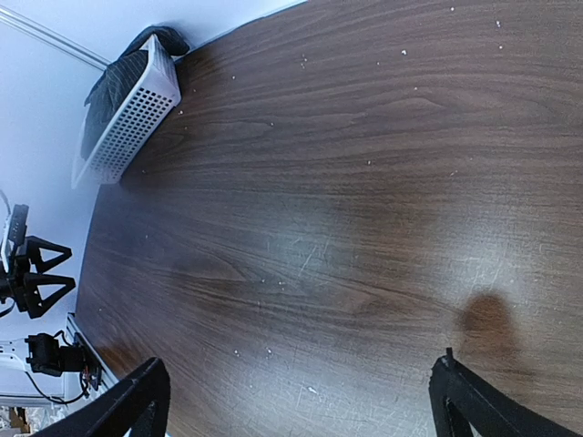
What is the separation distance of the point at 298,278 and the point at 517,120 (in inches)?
9.95

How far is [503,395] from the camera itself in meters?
0.06

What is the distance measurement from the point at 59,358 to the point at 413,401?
2.306 feet

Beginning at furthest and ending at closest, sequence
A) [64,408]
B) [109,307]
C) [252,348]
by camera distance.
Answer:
[64,408] → [109,307] → [252,348]

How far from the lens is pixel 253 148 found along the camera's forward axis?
383mm

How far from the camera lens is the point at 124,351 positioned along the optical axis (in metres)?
0.47

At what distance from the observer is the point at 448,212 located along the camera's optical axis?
232 mm

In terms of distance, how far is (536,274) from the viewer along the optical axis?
0.18m

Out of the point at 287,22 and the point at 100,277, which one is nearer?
the point at 287,22

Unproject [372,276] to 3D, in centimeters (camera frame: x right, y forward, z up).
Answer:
(6.5, 25.7, -5.1)

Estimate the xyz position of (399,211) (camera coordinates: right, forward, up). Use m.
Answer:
(0.089, 0.257, 0.004)

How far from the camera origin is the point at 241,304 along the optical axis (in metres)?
0.33

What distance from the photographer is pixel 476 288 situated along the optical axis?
205 mm

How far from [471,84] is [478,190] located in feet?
0.35

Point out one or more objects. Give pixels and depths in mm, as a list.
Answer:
- basket (137, 115): 506 mm
- dark pinstriped shirt (115, 78): 534 mm

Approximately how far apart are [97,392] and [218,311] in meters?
0.46

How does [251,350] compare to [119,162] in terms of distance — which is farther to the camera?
[119,162]

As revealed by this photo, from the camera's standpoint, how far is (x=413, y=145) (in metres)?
0.26
